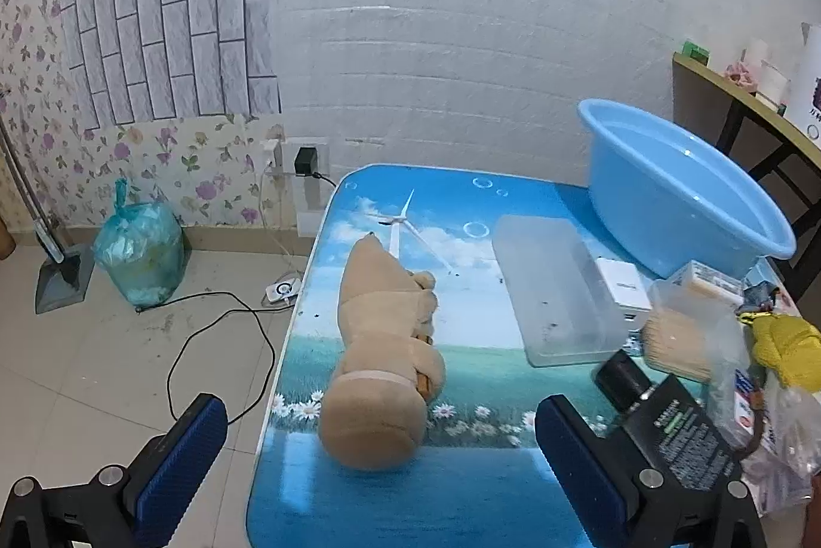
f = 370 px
**Which object is larger in real-world size, the tan plush bear or the green rubbish bag near [140, 256]?
[a] the tan plush bear [b] the green rubbish bag**
b

**In terms of the image's left and right, which way does the tan plush bear go to reach the green rubbish bag near [140, 256]?
[a] right [b] left**
b

**To place the green rubbish bag near [140, 256] at the white box near [621, 282], which direction across the image would it travel, left or right?
[a] right [b] left**
a

**left or right: which way must the black bottle shift to be centred horizontally in the frame?
[a] left [b] right**
a

**Determine whether the white box near [621, 282] is down or up from the black bottle in the image.
[a] down [b] up**
b

**vertically in the picture, does the green rubbish bag near [140, 256] go down or up to reach the tan plush bear?
[a] up [b] down**
b

**is the green rubbish bag near [140, 256] farther from the camera than the black bottle or closer? choose one please
[a] farther [b] closer**
a

**Depth relative to the camera, the green rubbish bag near [140, 256] vs the tan plush bear: closer or farther?
[a] farther [b] closer**
a

